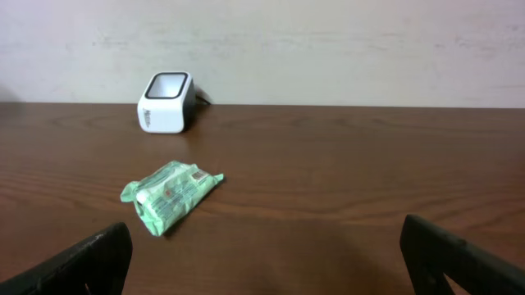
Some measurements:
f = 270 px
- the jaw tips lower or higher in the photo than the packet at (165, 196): lower
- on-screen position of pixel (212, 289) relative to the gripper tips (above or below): below
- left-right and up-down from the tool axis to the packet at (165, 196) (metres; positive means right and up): [-0.11, -0.11]
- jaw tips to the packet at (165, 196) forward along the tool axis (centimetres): 18
